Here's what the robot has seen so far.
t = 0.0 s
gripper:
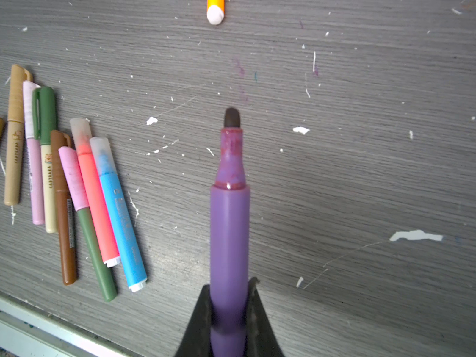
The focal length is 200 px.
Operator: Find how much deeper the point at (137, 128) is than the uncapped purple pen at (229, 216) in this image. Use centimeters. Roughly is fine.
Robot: 12 cm
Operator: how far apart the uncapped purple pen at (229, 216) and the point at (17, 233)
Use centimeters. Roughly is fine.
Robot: 26 cm
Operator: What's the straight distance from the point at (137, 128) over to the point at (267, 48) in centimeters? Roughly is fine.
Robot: 14 cm
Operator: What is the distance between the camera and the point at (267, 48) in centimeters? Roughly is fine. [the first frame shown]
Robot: 18 cm
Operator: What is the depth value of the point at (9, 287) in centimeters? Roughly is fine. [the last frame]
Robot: 19 cm
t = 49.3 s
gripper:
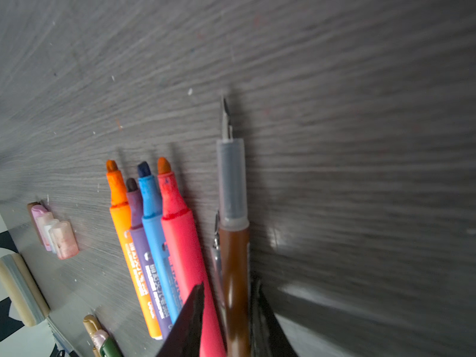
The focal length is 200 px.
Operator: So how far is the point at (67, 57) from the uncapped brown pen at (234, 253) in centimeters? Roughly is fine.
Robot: 15 cm
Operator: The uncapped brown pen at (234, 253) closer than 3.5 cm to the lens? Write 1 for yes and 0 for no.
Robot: 0
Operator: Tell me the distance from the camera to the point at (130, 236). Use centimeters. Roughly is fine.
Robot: 12 cm
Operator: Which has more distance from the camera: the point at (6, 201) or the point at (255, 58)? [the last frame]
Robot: the point at (6, 201)
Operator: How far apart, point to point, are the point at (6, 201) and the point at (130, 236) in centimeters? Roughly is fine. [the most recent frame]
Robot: 46 cm
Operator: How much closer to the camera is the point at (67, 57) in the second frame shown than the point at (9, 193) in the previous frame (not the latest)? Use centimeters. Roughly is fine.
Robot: 7 cm
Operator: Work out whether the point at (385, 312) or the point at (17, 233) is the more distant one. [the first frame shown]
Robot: the point at (17, 233)
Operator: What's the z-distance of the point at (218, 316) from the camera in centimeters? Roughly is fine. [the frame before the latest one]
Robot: 7 cm
